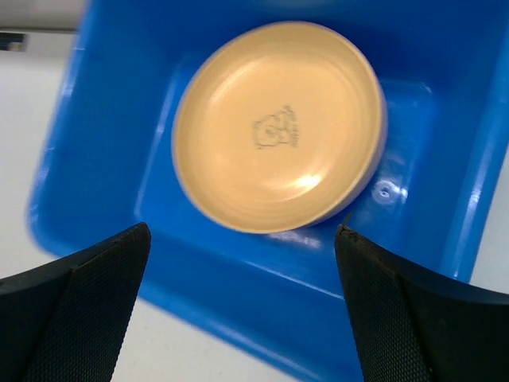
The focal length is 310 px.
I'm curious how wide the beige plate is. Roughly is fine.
20 centimetres
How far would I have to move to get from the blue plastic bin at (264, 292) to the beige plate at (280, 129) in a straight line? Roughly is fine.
16 centimetres
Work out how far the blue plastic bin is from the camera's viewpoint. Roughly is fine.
31 centimetres
